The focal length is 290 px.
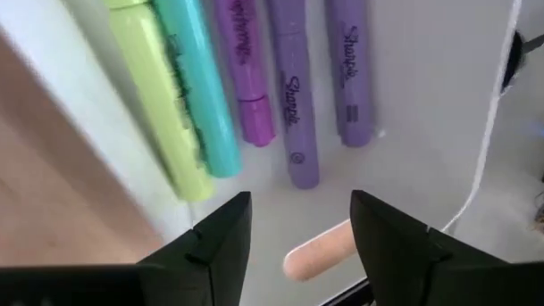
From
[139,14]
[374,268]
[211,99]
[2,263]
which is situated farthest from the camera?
[2,263]

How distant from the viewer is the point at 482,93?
0.112 m

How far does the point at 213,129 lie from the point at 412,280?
0.329 ft

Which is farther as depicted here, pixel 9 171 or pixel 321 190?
pixel 321 190

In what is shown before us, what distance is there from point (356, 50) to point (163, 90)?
95 millimetres

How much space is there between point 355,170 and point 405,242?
0.113 meters

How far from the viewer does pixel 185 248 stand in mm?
65

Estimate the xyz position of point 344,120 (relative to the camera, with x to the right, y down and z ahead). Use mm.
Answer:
(42, -18, 167)

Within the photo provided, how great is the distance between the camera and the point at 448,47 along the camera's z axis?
0.114 m

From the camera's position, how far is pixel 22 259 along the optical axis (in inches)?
6.00

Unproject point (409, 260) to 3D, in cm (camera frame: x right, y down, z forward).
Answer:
(3.2, 2.5, 6.6)

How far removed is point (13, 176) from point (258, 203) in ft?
0.394

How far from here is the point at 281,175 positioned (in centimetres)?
18.1

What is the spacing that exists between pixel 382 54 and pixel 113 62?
0.126 meters

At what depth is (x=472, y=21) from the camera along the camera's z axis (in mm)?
102

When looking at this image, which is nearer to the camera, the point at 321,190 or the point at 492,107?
the point at 492,107

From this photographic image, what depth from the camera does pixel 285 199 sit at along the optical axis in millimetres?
178

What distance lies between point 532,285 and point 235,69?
0.391ft

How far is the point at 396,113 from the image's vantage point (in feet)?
0.520

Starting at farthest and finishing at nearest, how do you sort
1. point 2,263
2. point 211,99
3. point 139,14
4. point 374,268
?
point 2,263, point 211,99, point 139,14, point 374,268

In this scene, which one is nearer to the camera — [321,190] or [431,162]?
[431,162]

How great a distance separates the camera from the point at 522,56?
0.164 meters

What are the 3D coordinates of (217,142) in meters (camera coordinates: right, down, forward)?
(-0.026, -0.005, 0.139)
